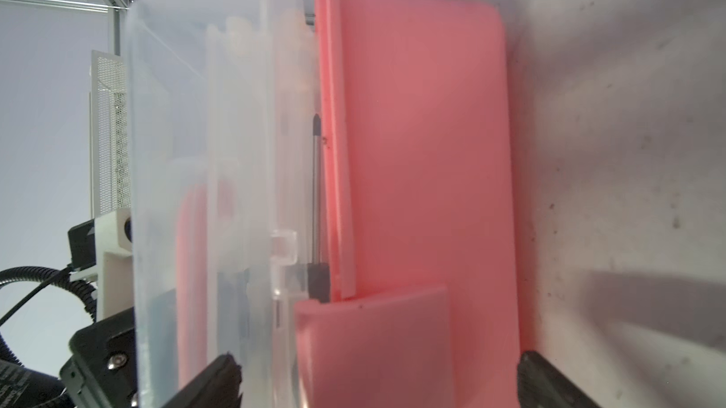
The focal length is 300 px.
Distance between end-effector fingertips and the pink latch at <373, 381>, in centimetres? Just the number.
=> 0.6
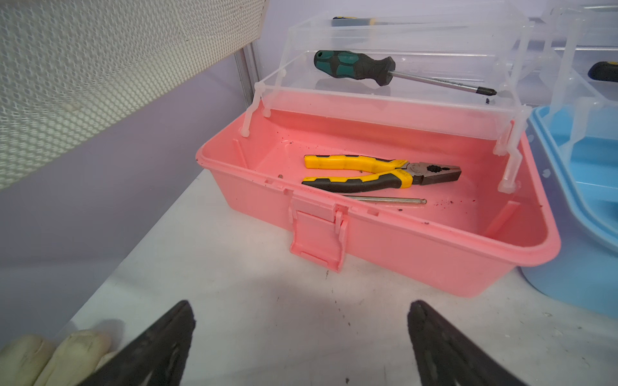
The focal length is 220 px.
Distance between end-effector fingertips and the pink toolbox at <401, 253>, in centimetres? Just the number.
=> 8.9
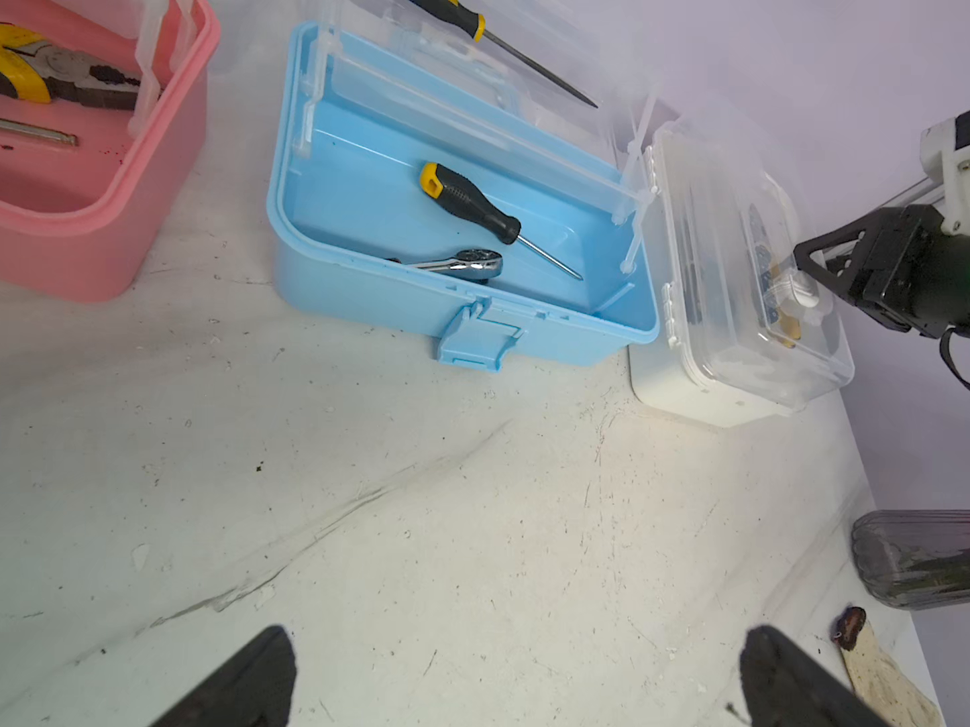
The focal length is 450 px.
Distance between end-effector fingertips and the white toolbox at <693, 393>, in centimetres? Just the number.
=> 33.9
